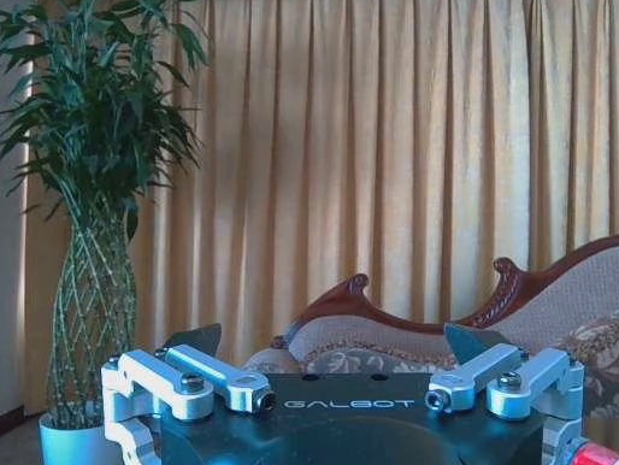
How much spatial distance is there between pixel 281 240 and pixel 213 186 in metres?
0.457

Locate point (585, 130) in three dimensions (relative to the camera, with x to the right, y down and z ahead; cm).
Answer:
(137.9, -50.8, 234.0)

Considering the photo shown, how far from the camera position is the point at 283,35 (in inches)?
96.54

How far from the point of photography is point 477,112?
234.5cm

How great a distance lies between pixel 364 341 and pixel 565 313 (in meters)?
0.742

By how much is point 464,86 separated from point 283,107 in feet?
3.020

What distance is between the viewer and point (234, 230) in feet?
8.171

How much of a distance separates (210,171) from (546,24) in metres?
1.857

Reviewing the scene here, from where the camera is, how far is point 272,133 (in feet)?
8.081

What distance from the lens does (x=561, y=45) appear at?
7.658 ft

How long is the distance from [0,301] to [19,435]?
2.230 feet

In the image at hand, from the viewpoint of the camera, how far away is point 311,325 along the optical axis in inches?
72.77

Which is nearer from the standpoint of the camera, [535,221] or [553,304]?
[553,304]

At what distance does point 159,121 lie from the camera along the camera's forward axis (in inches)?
71.80

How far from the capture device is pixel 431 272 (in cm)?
237.6

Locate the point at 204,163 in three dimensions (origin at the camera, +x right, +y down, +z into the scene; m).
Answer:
(-0.555, -0.365, 2.495)

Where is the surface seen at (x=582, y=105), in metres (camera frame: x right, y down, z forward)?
(1.361, -0.635, 2.338)

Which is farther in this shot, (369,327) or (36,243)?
(36,243)

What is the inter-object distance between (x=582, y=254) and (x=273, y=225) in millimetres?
1407

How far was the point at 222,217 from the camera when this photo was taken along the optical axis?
2.491 meters

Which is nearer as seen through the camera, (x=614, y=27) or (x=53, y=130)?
(x=53, y=130)
